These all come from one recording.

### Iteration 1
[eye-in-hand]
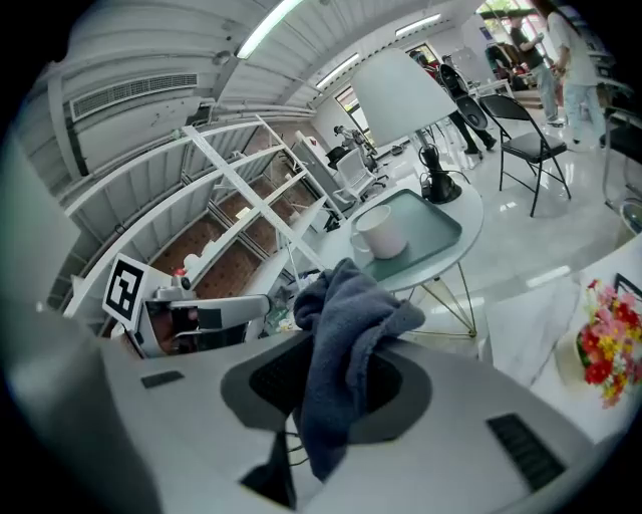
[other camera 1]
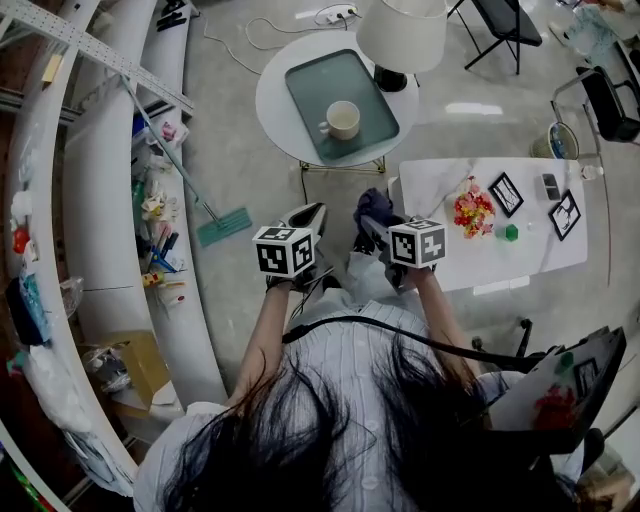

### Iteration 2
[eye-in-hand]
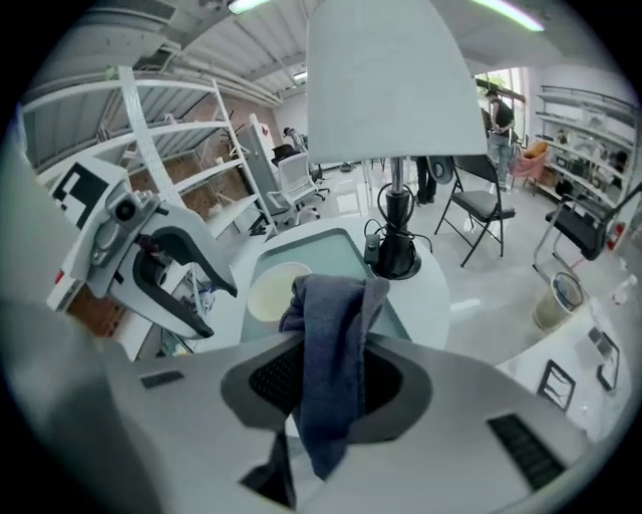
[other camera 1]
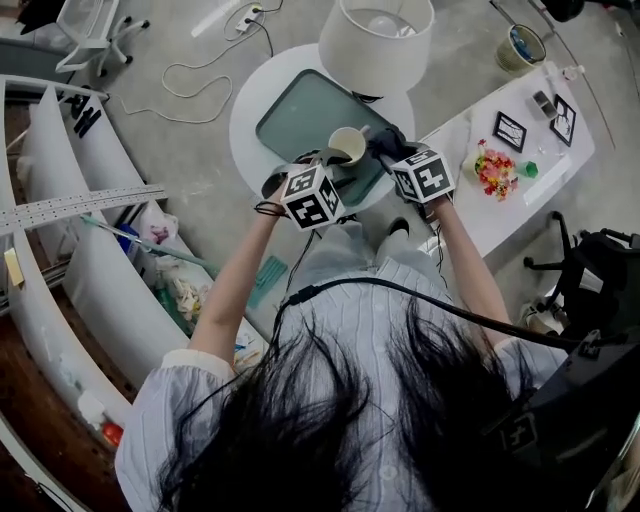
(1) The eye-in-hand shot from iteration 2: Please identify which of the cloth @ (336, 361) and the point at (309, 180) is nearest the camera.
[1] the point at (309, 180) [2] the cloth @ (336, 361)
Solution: [2] the cloth @ (336, 361)
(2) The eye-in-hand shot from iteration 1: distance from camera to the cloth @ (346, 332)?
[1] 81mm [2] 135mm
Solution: [1] 81mm
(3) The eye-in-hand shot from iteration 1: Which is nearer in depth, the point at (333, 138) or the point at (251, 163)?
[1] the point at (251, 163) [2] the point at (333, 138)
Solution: [1] the point at (251, 163)
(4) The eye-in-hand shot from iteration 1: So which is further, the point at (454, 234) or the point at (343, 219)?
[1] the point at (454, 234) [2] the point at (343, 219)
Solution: [2] the point at (343, 219)
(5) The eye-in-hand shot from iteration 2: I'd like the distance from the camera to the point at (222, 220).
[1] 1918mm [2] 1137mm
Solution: [2] 1137mm
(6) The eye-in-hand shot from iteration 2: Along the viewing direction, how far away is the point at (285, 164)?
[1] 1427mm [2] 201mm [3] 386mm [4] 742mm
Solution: [1] 1427mm
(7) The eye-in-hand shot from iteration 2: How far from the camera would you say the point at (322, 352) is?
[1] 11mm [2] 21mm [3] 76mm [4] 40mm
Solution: [3] 76mm
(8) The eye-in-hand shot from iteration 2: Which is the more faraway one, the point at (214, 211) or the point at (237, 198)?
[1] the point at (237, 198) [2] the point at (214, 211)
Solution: [1] the point at (237, 198)
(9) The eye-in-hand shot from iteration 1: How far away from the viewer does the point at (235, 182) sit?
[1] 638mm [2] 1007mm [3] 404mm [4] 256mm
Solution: [2] 1007mm
